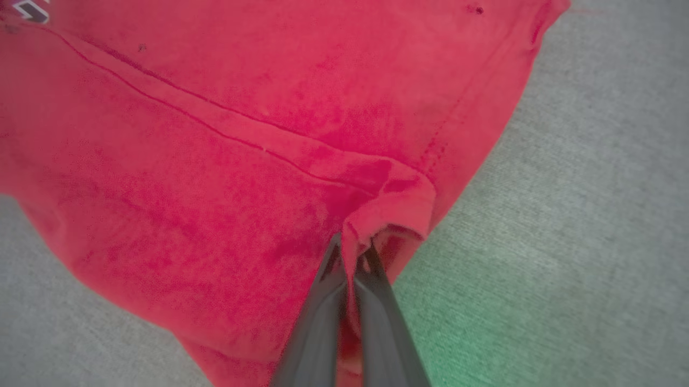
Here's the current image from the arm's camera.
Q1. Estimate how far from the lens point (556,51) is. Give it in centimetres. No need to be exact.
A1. That's 13 centimetres.

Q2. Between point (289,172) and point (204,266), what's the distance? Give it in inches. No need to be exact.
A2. My estimate is 2 inches.

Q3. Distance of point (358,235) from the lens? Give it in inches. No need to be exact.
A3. Somewhere near 3 inches.

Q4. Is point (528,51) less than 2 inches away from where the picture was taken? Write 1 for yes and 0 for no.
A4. 0

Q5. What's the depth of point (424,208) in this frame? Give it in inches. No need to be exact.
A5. Maybe 4 inches.

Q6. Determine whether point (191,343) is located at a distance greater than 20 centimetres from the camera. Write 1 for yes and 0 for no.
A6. 0

